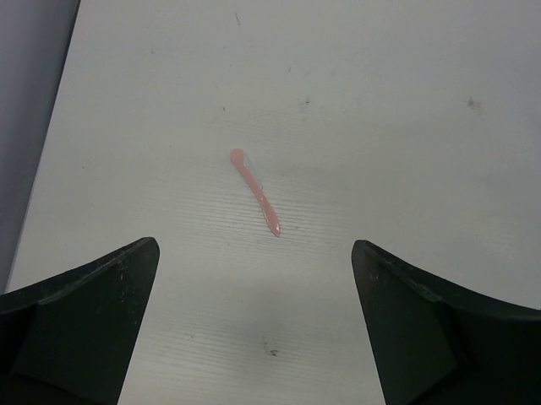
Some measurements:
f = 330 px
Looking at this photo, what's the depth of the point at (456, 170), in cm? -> 36.2 centimeters
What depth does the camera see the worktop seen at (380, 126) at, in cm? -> 37.0 centimeters
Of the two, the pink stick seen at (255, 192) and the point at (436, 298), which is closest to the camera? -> the point at (436, 298)
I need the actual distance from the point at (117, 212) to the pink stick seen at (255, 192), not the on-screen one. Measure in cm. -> 15.0 centimeters
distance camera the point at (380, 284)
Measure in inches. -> 4.5 inches
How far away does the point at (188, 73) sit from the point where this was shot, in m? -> 0.380 meters
